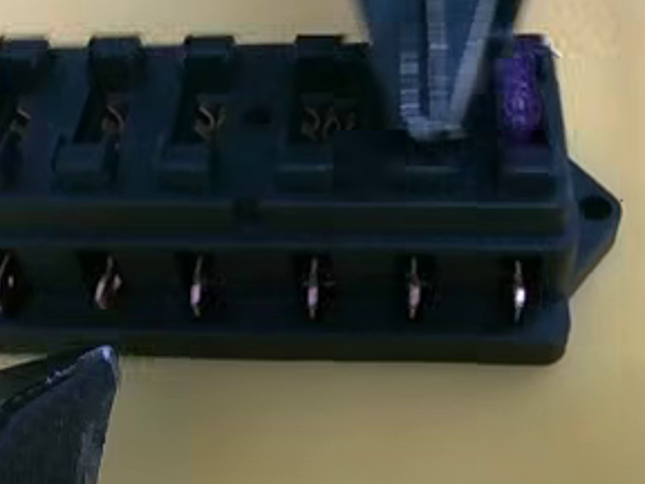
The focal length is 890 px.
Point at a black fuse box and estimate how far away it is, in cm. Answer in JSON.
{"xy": [207, 196], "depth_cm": 12.1}
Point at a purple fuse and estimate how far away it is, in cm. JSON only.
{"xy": [516, 75], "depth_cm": 12.4}
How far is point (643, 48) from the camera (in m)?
0.170
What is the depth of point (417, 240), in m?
0.120
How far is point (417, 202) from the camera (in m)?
0.117
